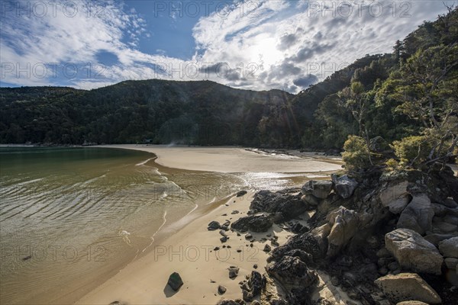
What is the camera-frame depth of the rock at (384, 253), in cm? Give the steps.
Edges: (376, 254), (390, 254)
Actual span parallel to the image plane ≈ 37.7 cm
Apparent span = 390 - 376 = 14 px
Focal length ≈ 210 px
Distance from the camera = focal length * actual span / apparent span = 210 * 37.7 / 14 = 565.5 cm
